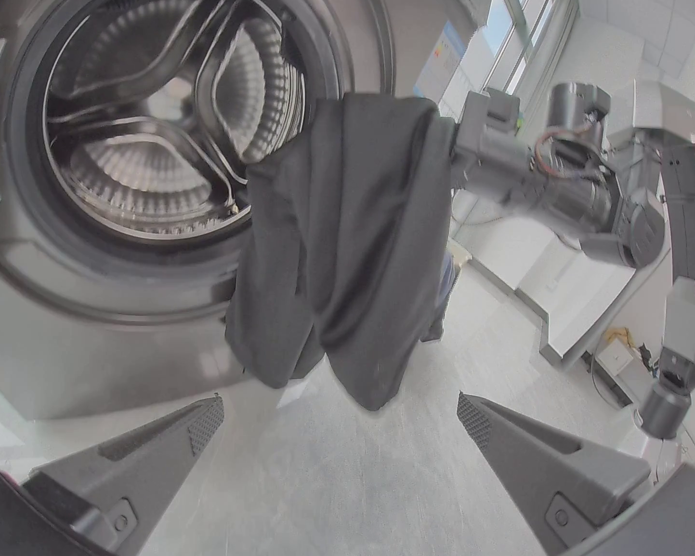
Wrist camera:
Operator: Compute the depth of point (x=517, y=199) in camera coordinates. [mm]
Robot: 160 mm
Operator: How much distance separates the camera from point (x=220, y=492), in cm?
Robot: 26.4 cm
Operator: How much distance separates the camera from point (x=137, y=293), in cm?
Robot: 22.9 cm
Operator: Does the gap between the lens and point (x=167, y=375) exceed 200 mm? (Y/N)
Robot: Y
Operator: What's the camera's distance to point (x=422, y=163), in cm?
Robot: 14.8 cm
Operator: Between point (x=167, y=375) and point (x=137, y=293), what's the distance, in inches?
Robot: 6.1 in
